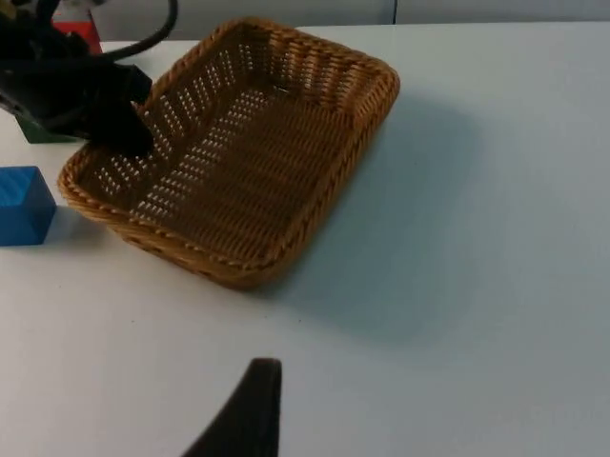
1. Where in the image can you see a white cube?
I don't see a white cube.
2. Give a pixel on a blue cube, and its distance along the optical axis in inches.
column 22, row 204, 19.1 inches
